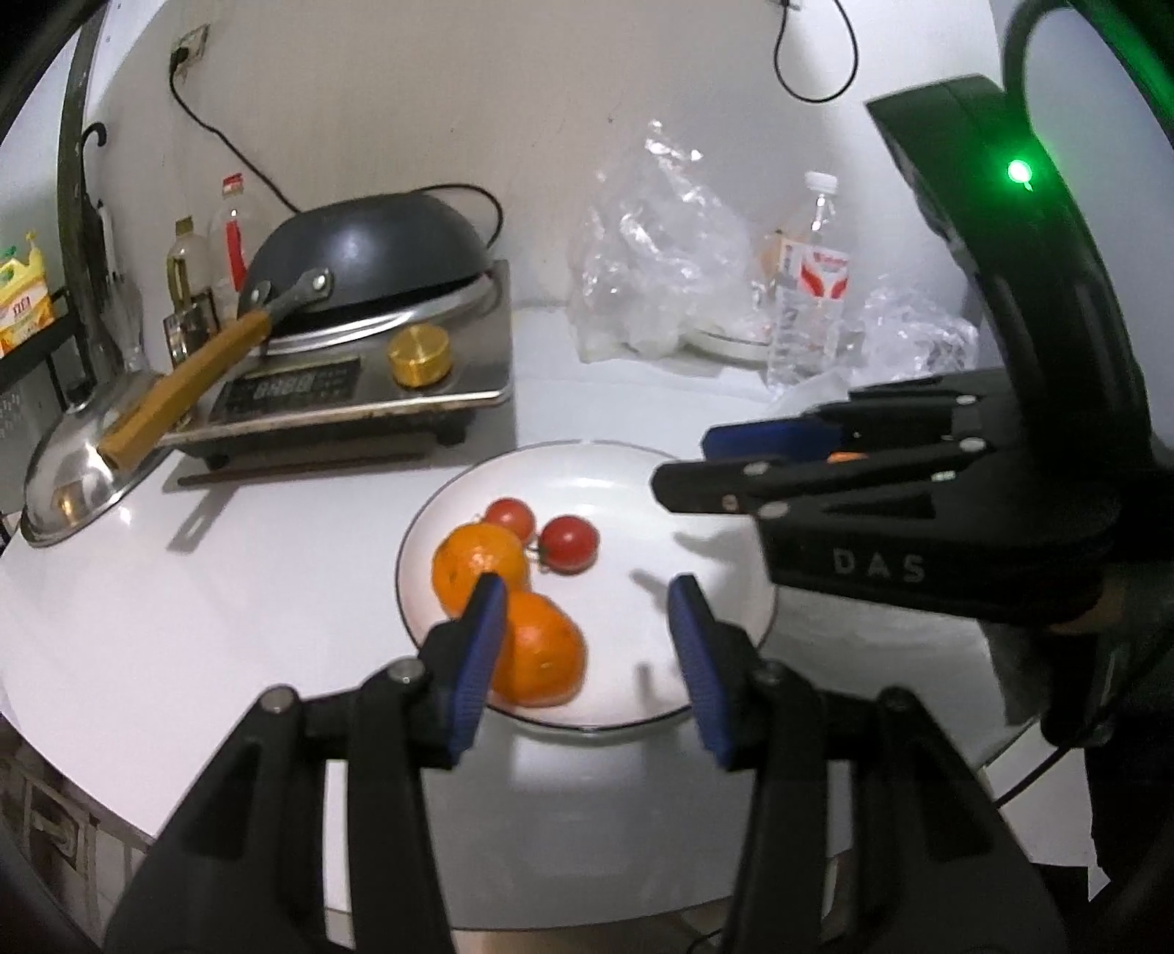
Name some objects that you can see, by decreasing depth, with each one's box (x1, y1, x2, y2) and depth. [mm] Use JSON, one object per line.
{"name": "clear plastic bag", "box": [568, 120, 769, 361], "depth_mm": 370}
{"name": "clear plastic bottle", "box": [768, 172, 850, 390], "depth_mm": 325}
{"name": "silver induction cooker", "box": [160, 261, 512, 477], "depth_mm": 255}
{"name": "red cherry tomato", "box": [483, 498, 536, 545], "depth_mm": 224}
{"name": "red cherry tomato", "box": [539, 515, 599, 575], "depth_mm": 211}
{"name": "orange fruit", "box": [431, 523, 530, 617], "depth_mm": 179}
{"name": "white plate", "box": [396, 443, 776, 732], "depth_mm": 174}
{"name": "orange fruit", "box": [492, 591, 587, 707], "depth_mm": 143}

